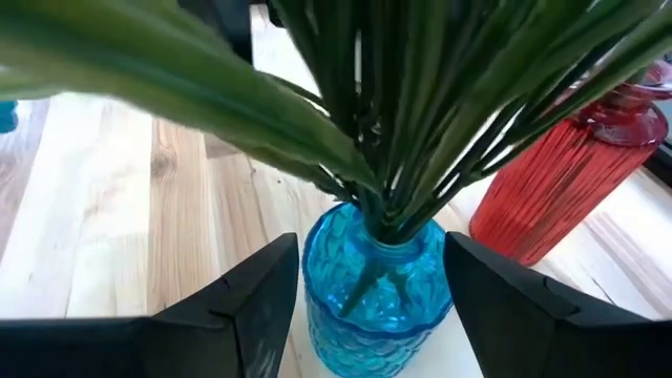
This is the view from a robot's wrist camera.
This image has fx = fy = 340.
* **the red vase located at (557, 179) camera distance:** 0.169 m
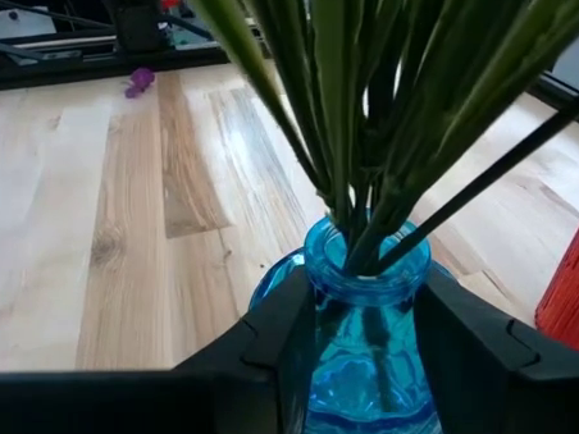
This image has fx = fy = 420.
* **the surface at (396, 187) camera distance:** 0.073 m
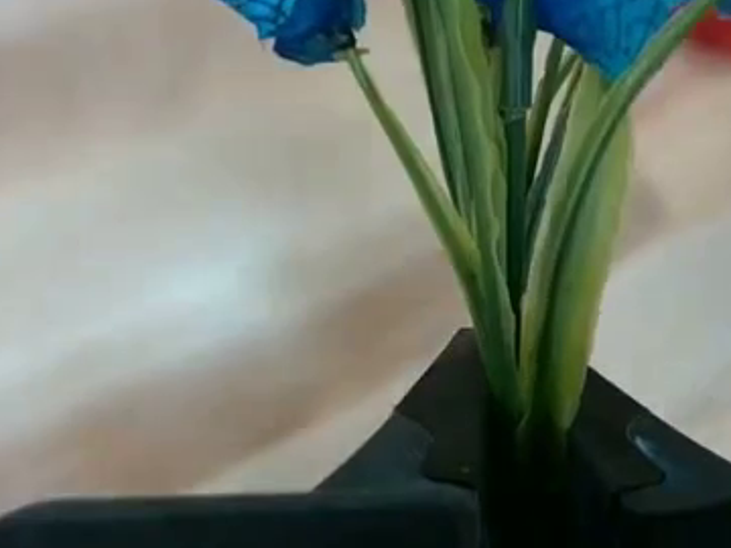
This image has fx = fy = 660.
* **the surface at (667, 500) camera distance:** 0.053 m
